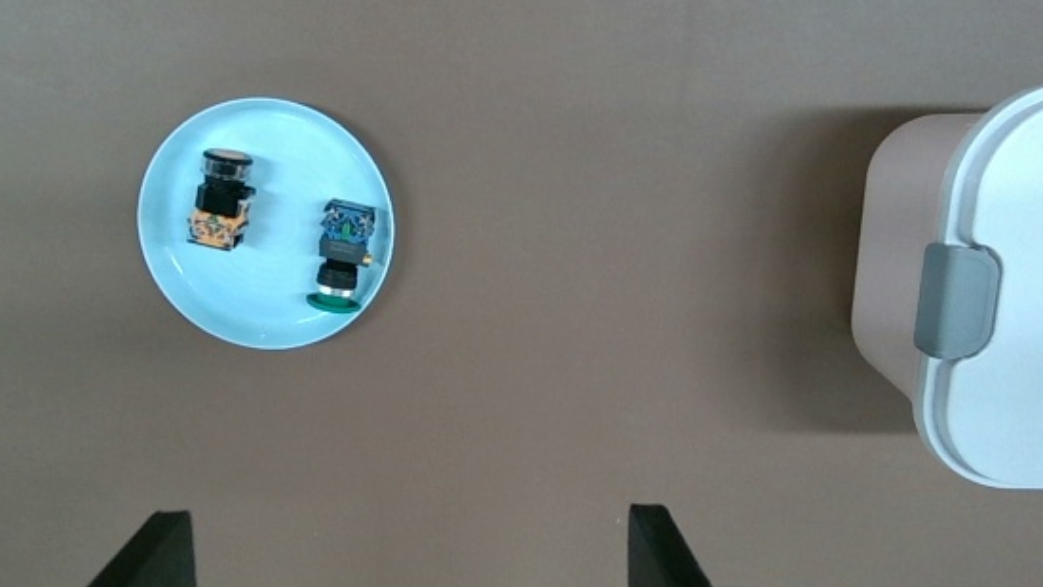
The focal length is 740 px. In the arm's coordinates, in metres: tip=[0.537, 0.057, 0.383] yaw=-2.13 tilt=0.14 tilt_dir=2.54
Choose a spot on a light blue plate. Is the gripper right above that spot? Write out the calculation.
Light blue plate: pixel (242, 293)
Spot straight below the gripper: (450, 210)
Offset right in the image ≈ -0.159 m
Offset up in the image ≈ -0.061 m
Image right, in the arm's axes = (cos(yaw), sin(yaw)) = (cos(-2.13), sin(-2.13)) = (-0.531, -0.848)
Image up, in the arm's axes = (-sin(yaw), cos(yaw)) = (0.848, -0.531)
Move = offset right × image right + offset up × image up = -0.159 × (-0.531, -0.848) + (-0.061) × (0.848, -0.531) = (0.033, 0.167) m
Goal = tip + move = (0.537, 0.057) + (0.033, 0.167) = (0.570, 0.224) m
Distance to move = √(0.033² + 0.167²) = 0.170 m
Lined up (within 0.02 m)? 0.170 ≥ 0.02, so no
